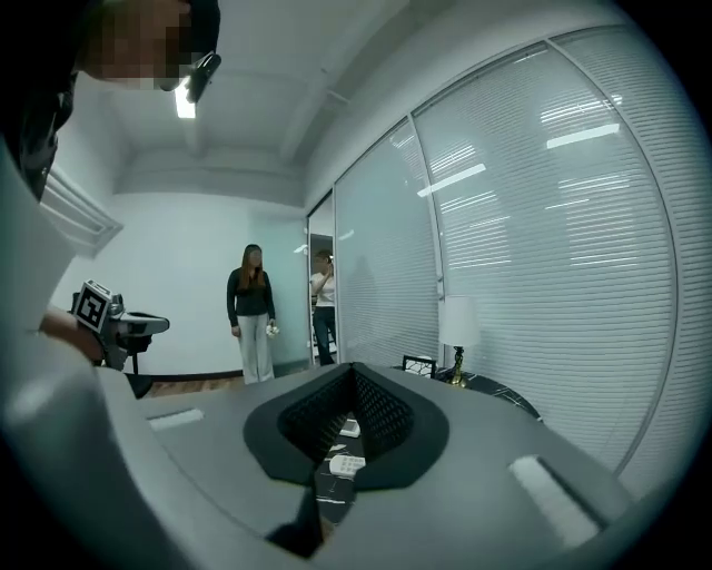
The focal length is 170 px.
Input: Checking: how far is the spot at pixel (228, 269) from my camera right now?
Output: about 1.85 metres
Input: For this image, determine the depth of the spot at pixel (219, 272).
Output: about 1.79 metres
Input: in the picture how much farther away the spot at pixel (218, 360) is than the spot at pixel (503, 282)
Output: about 1.10 metres
Input: Distance of the spot at pixel (315, 234) from camera < 2 metres? Answer yes or no.
Output: no
